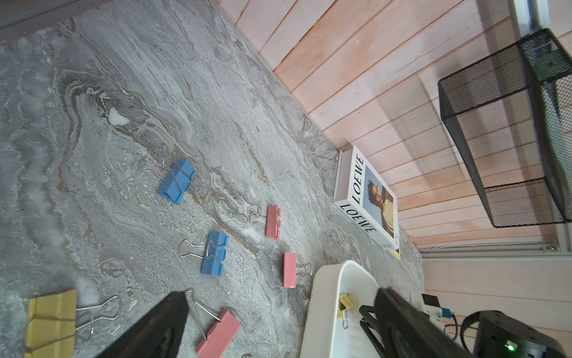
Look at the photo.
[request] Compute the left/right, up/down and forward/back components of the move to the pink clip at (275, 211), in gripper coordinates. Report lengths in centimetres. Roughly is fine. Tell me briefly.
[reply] Go 1 centimetre left, 10 centimetres down and 22 centimetres forward.
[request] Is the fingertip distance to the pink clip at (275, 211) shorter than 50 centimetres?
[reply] Yes.
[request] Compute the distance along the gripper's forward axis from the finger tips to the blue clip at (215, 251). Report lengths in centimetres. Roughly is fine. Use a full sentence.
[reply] The remaining forward travel before the fingers are even with the blue clip at (215, 251) is 13 centimetres.
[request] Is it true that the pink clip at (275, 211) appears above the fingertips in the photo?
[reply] Yes.
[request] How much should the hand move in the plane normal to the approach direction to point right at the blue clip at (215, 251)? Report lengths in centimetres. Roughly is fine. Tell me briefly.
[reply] Go 8 centimetres left and 10 centimetres down.
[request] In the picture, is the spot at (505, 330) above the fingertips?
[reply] No.
